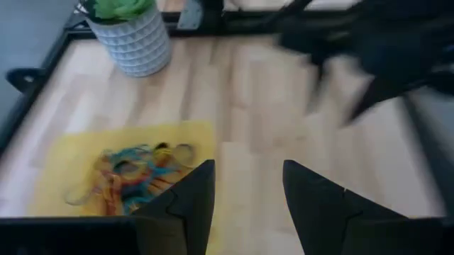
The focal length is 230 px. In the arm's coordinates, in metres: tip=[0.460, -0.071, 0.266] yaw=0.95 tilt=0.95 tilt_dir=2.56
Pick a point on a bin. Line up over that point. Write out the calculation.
Bin: at (71, 148)
Where the gripper would land: (248, 245)
Offset right in the picture ≈ -0.318 m
Offset up in the picture ≈ 0.162 m
Picture right, in the arm's axes = (cos(yaw), sin(yaw)) = (cos(0.95), sin(0.95)) = (0.582, 0.813)
Picture up, in the arm's axes = (-sin(yaw), cos(yaw)) = (-0.813, 0.582)
Move = offset right × picture right + offset up × picture up = -0.318 × (0.582, 0.813) + 0.162 × (-0.813, 0.582) = (-0.317, -0.164) m
Target = tip + move = (0.460, -0.071) + (-0.317, -0.164) = (0.143, -0.235) m
Length of the move = √((-0.317)² + (-0.164)²) = 0.357 m
Lined up before moving (within 0.02 m)? 0.357 ≥ 0.02, so no
